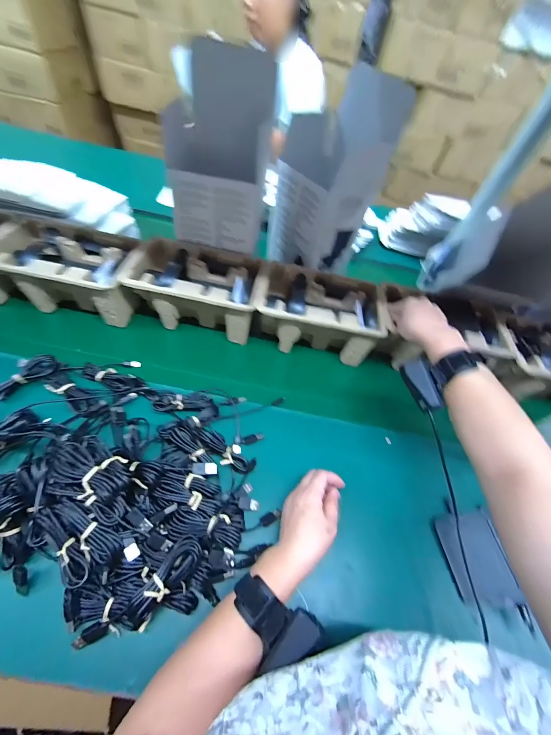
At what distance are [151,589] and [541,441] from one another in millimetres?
435

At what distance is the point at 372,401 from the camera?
570mm

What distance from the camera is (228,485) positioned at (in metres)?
0.417

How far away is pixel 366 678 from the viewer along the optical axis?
21.6 centimetres

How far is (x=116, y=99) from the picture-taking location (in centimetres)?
156.3

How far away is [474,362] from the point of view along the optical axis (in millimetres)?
375

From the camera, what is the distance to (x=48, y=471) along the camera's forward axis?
34.1 cm

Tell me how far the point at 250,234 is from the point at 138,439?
40.3 cm

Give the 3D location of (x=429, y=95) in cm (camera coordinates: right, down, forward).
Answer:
(72.0, -127.6, 138.8)

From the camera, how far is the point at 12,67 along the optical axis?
5.015 ft

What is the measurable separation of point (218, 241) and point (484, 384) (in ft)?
1.653

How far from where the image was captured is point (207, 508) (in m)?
0.353

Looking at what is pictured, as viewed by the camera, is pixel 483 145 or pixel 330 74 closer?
pixel 330 74

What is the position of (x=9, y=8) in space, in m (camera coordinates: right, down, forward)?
(-1.011, -1.365, 1.126)

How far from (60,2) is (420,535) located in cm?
227.5

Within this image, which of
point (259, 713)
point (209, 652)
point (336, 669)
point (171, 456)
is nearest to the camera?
point (259, 713)

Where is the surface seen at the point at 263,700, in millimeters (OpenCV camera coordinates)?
(-9, 247, 220)

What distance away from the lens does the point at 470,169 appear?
5.204ft

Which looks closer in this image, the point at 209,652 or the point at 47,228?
the point at 209,652

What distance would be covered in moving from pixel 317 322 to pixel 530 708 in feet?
1.436

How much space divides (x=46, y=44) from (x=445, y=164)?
1963mm

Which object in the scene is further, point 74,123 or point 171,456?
point 74,123

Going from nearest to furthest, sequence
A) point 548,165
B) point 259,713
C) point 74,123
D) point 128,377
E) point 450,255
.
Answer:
point 259,713 → point 128,377 → point 450,255 → point 548,165 → point 74,123
